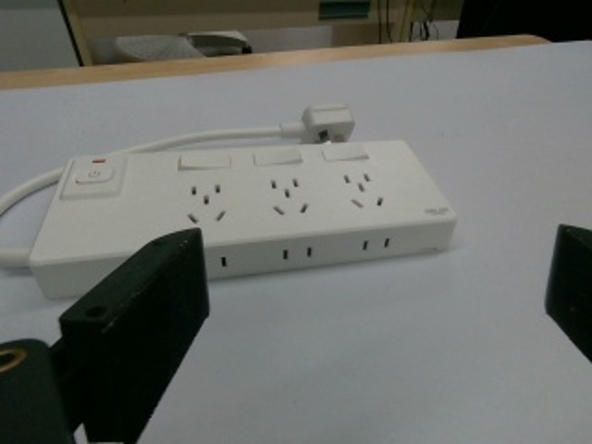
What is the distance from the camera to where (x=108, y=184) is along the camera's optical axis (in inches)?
8.90

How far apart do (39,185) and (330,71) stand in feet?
0.945

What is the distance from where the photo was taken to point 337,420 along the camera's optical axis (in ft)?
0.530

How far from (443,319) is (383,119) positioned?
209 mm

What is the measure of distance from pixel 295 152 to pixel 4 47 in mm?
1259

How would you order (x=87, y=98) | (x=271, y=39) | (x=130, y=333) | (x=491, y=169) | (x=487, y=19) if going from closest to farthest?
(x=130, y=333) → (x=491, y=169) → (x=87, y=98) → (x=487, y=19) → (x=271, y=39)

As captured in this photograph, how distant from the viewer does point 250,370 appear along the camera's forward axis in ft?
0.582

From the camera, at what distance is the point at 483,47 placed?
0.584 meters

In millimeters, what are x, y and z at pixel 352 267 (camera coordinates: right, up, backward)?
(32, -25, -223)

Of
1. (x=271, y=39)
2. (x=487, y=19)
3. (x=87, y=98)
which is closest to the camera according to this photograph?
(x=87, y=98)

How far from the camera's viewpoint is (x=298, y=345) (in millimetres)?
187

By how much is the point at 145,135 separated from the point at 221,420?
0.224 meters

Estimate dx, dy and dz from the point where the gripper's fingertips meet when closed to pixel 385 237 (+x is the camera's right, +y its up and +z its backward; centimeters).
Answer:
(2.9, -0.1, -10.5)

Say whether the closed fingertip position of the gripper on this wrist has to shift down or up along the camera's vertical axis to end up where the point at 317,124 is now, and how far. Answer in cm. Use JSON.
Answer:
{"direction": "up", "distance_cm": 7.5}

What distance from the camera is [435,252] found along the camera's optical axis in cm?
23.2

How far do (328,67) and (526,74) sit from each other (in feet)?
0.787

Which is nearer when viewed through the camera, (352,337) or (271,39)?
(352,337)

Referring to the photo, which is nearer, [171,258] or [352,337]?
[171,258]

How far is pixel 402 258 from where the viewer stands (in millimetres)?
229

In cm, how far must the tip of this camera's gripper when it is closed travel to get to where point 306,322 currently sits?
9.4

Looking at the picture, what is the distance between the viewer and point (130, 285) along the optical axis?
0.075 m

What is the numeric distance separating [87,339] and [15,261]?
0.594 feet

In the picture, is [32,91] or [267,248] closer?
[267,248]

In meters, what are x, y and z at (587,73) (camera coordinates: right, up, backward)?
(0.368, 0.189, -0.472)

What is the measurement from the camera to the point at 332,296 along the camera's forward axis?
0.208m

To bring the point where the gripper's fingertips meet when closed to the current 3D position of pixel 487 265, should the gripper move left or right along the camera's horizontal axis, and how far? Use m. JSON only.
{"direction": "right", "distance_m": 0.092}

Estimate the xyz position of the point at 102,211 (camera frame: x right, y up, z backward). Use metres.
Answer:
(-0.097, 0.005, -0.212)
